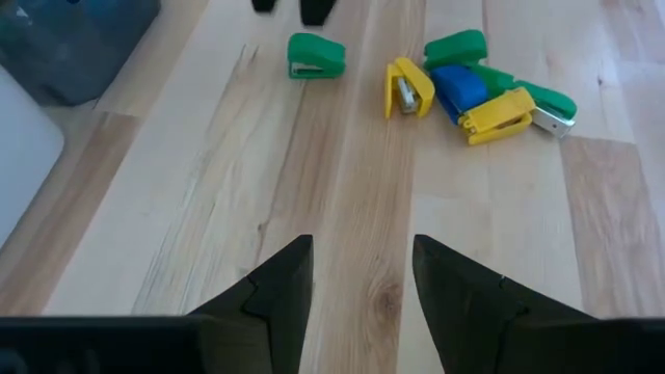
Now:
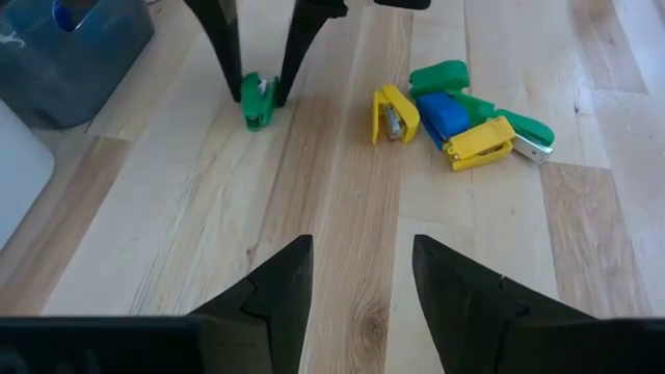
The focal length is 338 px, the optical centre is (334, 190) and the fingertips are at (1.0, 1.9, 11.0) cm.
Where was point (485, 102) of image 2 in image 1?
[504, 73]
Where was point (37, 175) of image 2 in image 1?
[47, 153]
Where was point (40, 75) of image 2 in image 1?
[48, 51]
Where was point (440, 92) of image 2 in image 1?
[456, 64]
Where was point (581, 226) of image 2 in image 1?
[603, 202]
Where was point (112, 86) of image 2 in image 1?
[120, 62]
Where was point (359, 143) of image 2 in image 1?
[372, 118]
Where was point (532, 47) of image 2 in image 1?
[553, 16]
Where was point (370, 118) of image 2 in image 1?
[383, 92]
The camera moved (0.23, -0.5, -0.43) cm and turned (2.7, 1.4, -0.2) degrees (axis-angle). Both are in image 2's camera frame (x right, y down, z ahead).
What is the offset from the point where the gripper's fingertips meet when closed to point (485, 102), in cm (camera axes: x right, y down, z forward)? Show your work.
In image 1: (504, 73)
Lens distortion: small
With the camera's turn undone = (504, 73) rotated by (-2.7, -1.4, 0.2) degrees = (492, 92)
Disparity in y = 92 - 102 = -10 px
Pixels from centre = 92 - 190 = -98 px
Depth = (focal length · move down - pixels from centre · move ahead) / disparity = (338 · (-0.5) - (-98) · (-0.43)) / (-10) = (-169 - 42.14) / (-10) = -211.14 / (-10) = 21.1 cm
Right of the camera = (x - centre x) · depth / focal length = (485 - 334) · 21.1 / 338 = 9.4 cm
Down from the camera = (y - centre y) · depth / focal length = (102 - 190) · 21.1 / 338 = -5.5 cm
From the fingertips = (right, down, depth) - fingertips = (9.4, -5.5, 21.1) - (1.0, 1.9, 11.0) = (8.4, -7.4, 10.1) cm
Between the fingers? no
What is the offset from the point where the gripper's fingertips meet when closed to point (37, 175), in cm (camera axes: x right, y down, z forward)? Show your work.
In image 1: (47, 153)
Lens distortion: small
With the camera's turn undone = (47, 153) rotated by (-2.7, -1.4, 0.2) degrees = (34, 167)
Disparity in y = 167 - 175 = -8 px, too small to triangulate
Depth ≈ 19.7 cm
Right of the camera ≈ -17.6 cm
Down from the camera ≈ -0.9 cm
From the fingertips = (right, down, depth) - fingertips = (-17.6, -0.9, 19.7) - (1.0, 1.9, 11.0) = (-18.6, -2.8, 8.7) cm
Between the fingers? no
